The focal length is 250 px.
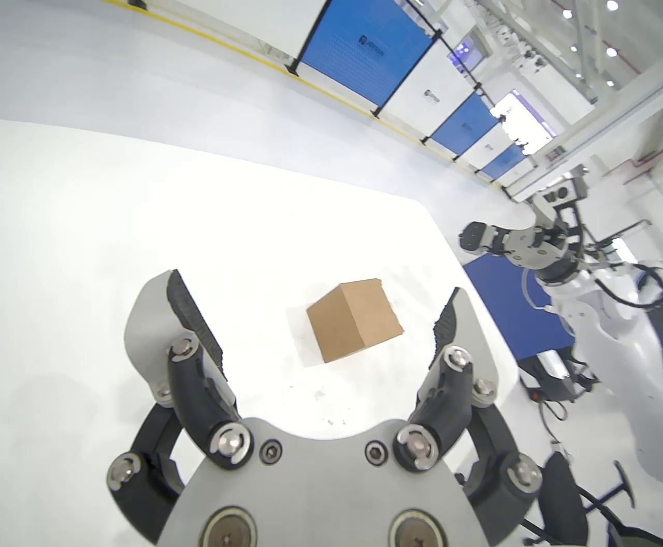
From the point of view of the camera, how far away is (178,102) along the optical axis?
4.501 feet

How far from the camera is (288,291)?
36.0 centimetres

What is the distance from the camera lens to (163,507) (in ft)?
0.198

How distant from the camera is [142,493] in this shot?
62mm

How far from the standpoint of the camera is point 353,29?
2.355 m

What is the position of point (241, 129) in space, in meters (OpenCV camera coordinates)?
(-0.535, -0.982, 1.588)

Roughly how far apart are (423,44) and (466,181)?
260.2 cm

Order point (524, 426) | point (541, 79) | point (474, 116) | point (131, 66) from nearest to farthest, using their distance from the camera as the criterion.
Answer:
point (131, 66) → point (524, 426) → point (474, 116) → point (541, 79)

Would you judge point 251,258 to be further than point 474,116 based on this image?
No

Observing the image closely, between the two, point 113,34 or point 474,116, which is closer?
point 113,34

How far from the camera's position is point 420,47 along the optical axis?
2.731 metres

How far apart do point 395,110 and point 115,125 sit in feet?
11.380

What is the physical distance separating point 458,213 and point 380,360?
374.7cm

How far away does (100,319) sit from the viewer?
220 mm

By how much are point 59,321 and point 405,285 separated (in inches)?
20.92

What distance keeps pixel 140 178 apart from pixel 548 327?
1.711 metres

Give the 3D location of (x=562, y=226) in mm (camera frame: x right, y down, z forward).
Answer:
(345, -77, 337)

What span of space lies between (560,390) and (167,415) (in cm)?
284.2

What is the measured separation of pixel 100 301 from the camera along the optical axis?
0.226m

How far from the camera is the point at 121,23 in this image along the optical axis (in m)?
1.360

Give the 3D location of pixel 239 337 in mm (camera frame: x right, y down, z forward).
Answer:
(-98, 67, 288)

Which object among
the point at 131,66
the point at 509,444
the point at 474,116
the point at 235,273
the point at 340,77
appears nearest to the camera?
the point at 509,444

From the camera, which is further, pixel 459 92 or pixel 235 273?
pixel 459 92
